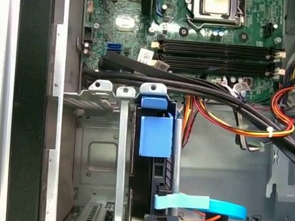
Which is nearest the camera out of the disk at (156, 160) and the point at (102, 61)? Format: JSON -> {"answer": "disk at (156, 160)"}
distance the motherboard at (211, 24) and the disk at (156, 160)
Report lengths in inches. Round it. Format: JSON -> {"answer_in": 9}
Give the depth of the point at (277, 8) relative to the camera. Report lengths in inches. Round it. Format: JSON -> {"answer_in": 13}
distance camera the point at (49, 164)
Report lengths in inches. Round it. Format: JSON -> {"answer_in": 6}
